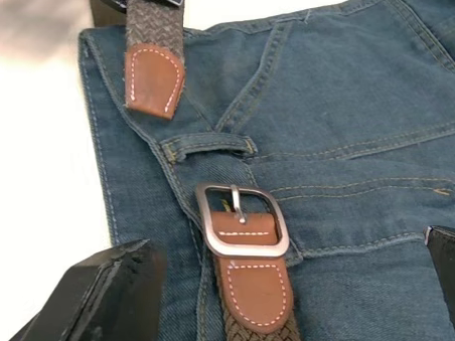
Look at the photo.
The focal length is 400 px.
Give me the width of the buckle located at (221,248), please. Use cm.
3.2 cm
